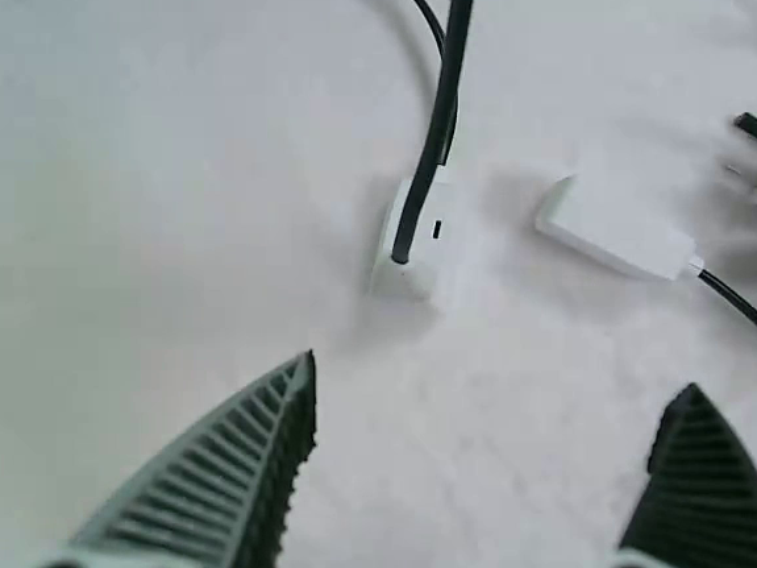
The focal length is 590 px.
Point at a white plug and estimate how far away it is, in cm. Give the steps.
Location: (593, 219)
Endpoints: (548, 195), (698, 272)
Size in pixels = sqrt((698 - 548)**2 + (272 - 195)**2) = 169 px
Actual size ~ 6.1 cm
Depth = focal length * actual size / size in pixels = 590 * 6.1 / 169 = 21.3 cm
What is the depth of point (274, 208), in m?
0.252
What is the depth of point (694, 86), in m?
0.223
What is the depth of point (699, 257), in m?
0.221
